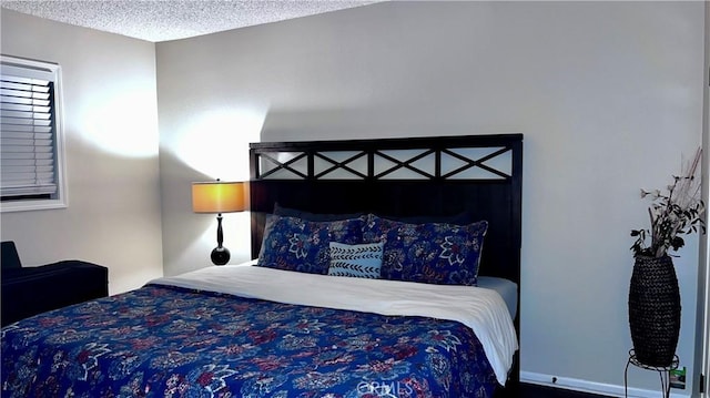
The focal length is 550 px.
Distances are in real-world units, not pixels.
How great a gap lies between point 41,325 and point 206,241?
7.35 feet

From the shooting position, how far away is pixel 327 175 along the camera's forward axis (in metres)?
3.96

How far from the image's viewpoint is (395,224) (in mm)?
3357

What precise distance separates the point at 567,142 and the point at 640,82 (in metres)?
0.49

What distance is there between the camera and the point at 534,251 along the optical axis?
3344mm

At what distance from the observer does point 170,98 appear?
4.67m

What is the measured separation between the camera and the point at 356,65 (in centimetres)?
382

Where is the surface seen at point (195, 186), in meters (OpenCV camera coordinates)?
(-1.19, -0.09, 4.09)

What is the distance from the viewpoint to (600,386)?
126 inches

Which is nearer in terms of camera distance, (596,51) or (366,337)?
(366,337)

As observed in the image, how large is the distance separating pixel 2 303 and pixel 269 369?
1944mm

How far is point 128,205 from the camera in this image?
14.9ft

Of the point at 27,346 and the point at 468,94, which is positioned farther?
the point at 468,94

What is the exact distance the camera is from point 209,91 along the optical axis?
445 cm

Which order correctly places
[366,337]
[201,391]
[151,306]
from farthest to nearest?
1. [151,306]
2. [366,337]
3. [201,391]

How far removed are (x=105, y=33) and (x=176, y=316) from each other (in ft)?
9.29

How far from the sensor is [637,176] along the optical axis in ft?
10.0

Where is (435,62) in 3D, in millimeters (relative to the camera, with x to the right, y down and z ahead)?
(520, -883, 3545)

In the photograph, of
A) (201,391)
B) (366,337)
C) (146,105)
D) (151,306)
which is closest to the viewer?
(201,391)

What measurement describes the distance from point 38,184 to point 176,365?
2727mm

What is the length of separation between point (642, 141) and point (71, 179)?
3870mm

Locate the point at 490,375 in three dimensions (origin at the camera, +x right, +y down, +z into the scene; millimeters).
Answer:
(590, 766, 2381)

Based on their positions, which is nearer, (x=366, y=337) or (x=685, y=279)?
(x=366, y=337)
